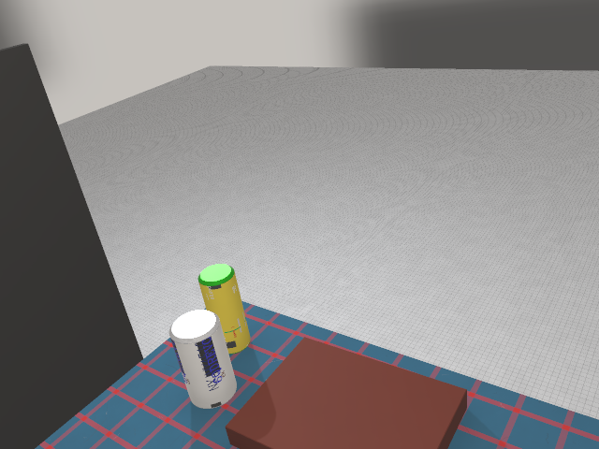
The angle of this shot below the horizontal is 28°.
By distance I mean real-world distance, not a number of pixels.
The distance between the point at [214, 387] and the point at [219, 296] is 4.9 in.
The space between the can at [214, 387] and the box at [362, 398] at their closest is 1.8 in.
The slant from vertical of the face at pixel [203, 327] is 89°.
